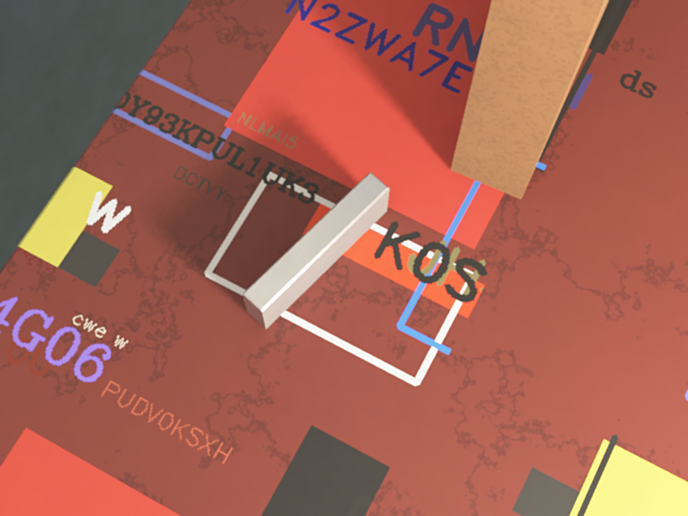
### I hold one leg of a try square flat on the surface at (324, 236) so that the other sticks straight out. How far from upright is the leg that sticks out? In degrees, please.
0

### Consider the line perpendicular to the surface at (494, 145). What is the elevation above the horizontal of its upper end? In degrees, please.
0

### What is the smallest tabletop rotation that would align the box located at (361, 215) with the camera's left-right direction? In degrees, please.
46

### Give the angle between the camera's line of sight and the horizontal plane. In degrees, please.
69

